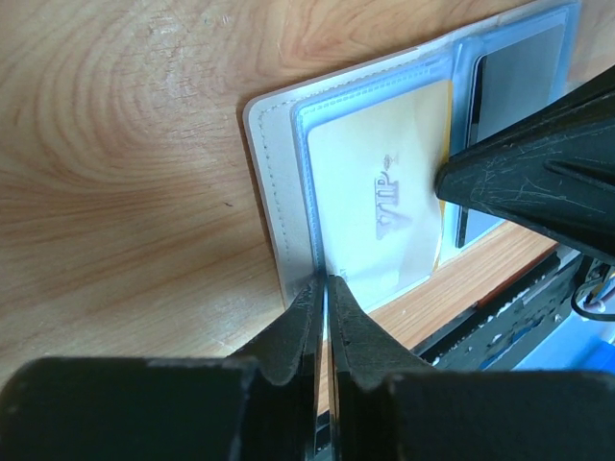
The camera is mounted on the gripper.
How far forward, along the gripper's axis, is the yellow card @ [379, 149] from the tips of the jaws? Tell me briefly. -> Looking down the gripper's axis, the fingertips are behind the yellow card @ [379, 149] by 0.024 metres.
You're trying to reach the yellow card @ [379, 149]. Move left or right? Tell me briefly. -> Relative to the end effector, the yellow card @ [379, 149] falls on the right.
